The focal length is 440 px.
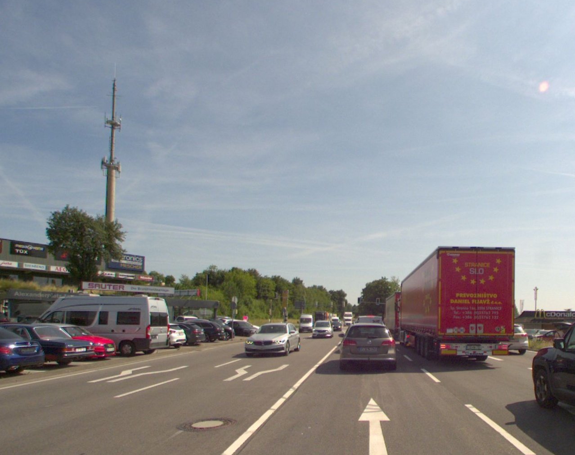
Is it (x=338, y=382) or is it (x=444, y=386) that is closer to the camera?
(x=444, y=386)

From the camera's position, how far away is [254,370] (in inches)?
529

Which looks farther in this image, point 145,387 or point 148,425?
point 145,387

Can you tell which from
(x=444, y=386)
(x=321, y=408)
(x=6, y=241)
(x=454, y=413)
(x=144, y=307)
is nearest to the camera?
(x=454, y=413)

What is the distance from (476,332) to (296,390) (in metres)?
7.36

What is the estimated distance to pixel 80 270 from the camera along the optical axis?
2724 inches

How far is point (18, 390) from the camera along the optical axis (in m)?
10.9

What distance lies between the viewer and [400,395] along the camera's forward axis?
7987 mm

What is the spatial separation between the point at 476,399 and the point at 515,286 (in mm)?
7140

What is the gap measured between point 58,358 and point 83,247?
53824 mm

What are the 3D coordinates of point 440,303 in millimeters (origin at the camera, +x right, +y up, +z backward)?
(5056, -2372, -13659)

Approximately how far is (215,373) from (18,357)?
17.4ft

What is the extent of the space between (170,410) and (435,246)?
9829 millimetres

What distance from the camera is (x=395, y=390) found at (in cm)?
848

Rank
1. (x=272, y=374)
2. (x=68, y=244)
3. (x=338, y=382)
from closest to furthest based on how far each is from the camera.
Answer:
1. (x=338, y=382)
2. (x=272, y=374)
3. (x=68, y=244)

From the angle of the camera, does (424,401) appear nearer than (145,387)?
Yes

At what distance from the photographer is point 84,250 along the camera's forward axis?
68461 millimetres

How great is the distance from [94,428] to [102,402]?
7.43 feet

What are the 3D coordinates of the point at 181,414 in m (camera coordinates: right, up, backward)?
(-1.71, -2.99, -7.12)

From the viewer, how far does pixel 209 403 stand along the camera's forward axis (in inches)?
315

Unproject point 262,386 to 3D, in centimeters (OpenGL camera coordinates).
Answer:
(-59, -365, -1010)

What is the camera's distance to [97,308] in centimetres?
2091

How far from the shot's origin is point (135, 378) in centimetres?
1243
